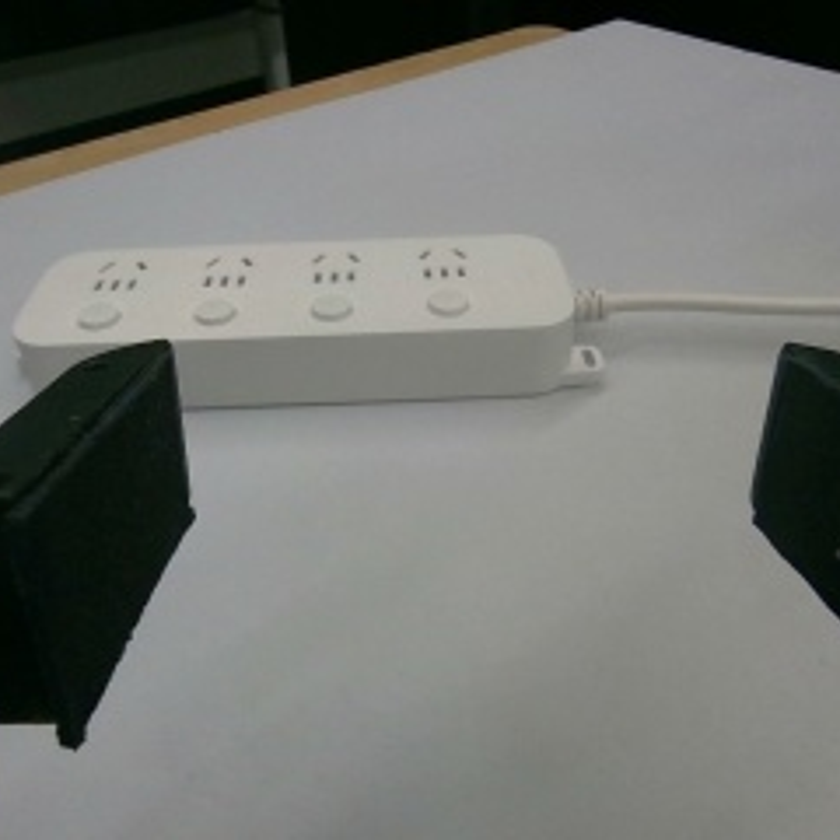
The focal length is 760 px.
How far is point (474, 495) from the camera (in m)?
0.248
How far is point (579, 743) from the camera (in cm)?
18.4
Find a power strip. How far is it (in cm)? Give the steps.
Location: (376, 320)
Endpoints: (15, 334), (571, 312)
Size in the image = sqrt((571 - 15)^2 + (334 - 312)^2) = 556 px
True size: about 19.8 cm
Depth = focal length * true size / size in the image = 760 * 19.8 / 556 = 27.1 cm
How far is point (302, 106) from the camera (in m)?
0.560
